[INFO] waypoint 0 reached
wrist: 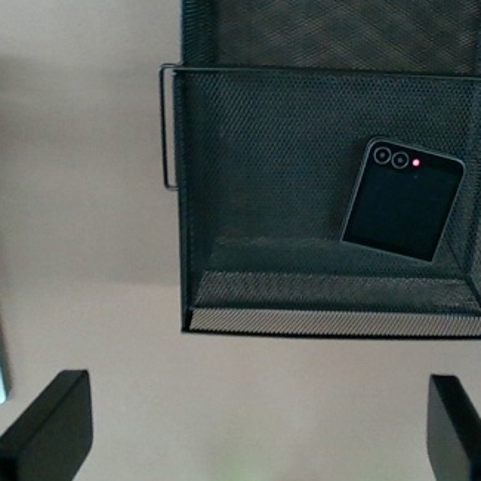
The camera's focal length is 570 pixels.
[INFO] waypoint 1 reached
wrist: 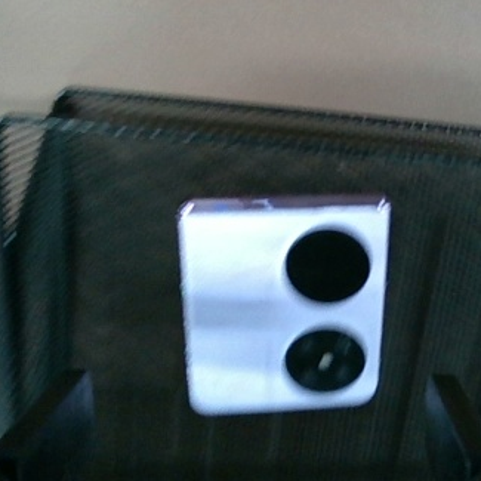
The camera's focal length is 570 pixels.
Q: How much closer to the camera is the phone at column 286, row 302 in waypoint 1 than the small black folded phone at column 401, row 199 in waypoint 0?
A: 8.0 inches
